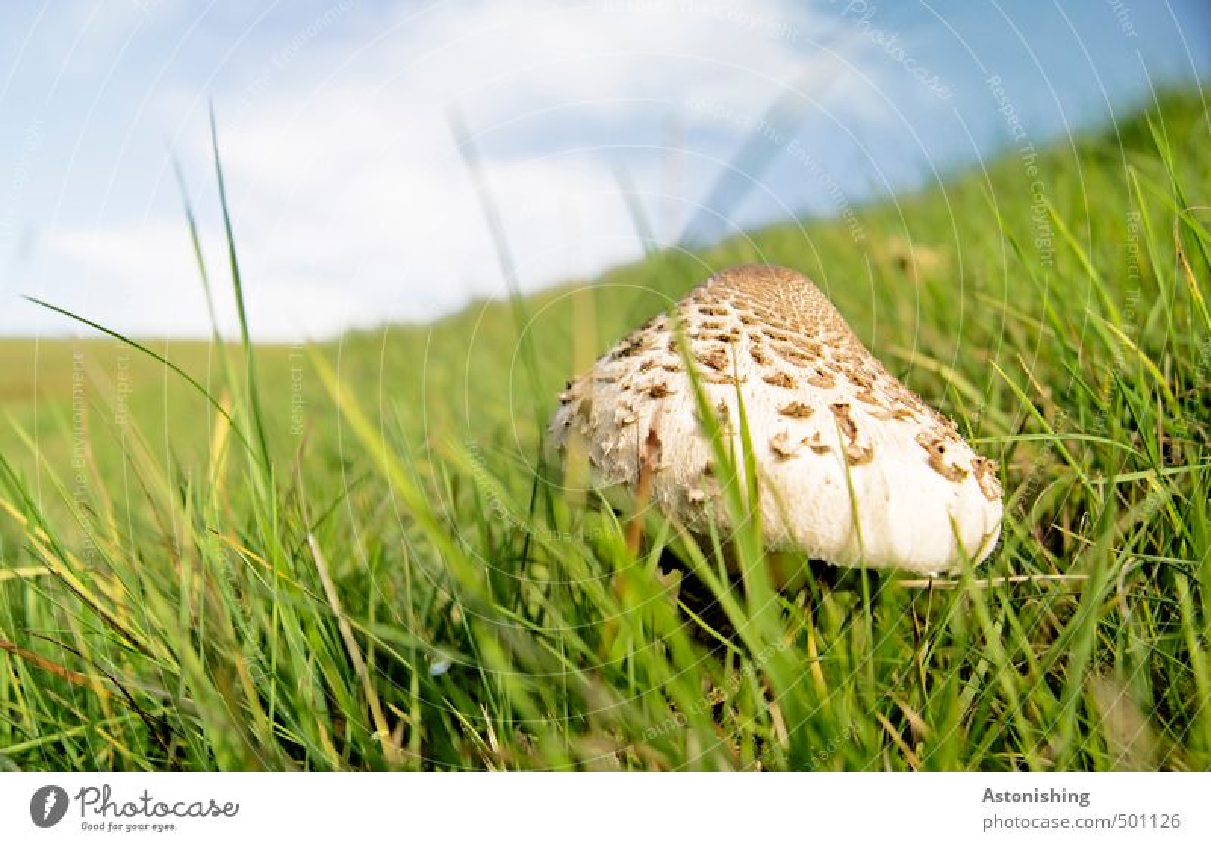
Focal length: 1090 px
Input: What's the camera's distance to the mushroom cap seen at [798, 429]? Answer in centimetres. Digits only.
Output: 31.2
